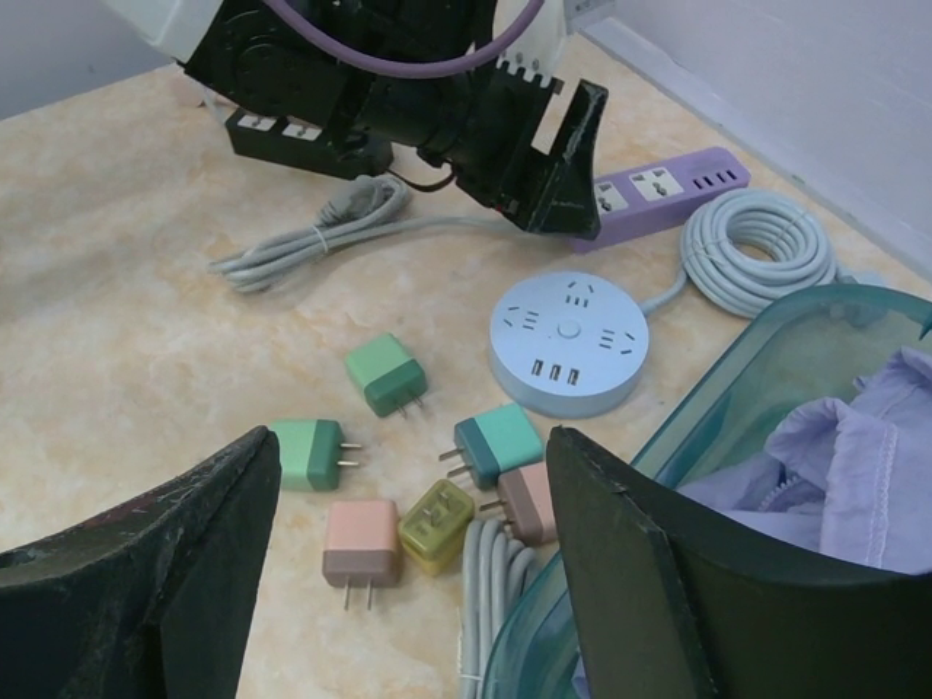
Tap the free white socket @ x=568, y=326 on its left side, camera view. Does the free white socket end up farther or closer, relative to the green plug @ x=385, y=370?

farther

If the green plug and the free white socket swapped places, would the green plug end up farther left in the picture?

no

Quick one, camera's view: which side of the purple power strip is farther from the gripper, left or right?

right

